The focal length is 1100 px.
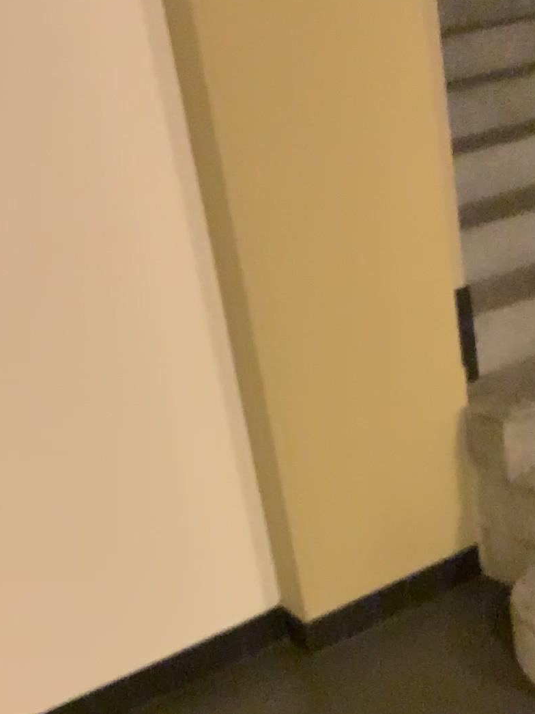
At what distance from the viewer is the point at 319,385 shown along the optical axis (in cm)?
248

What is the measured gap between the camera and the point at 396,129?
2463mm

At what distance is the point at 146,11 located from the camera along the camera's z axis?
7.46 feet

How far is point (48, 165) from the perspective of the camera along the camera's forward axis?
87.5 inches

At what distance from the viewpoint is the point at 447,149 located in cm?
361

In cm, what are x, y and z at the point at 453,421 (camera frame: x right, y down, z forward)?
(45, 16, 266)

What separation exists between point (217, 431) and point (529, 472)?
29.3 inches

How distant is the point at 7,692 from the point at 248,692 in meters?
0.54

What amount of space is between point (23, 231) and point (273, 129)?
551 millimetres

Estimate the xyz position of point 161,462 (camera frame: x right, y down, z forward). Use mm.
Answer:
(-235, 234, 2447)

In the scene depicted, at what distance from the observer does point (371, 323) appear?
2521 millimetres

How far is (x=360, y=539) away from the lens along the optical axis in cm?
261

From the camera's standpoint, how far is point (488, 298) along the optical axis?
3130 mm

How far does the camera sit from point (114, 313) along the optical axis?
235cm

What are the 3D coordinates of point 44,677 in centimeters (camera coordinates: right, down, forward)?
(-49, 70, 239)
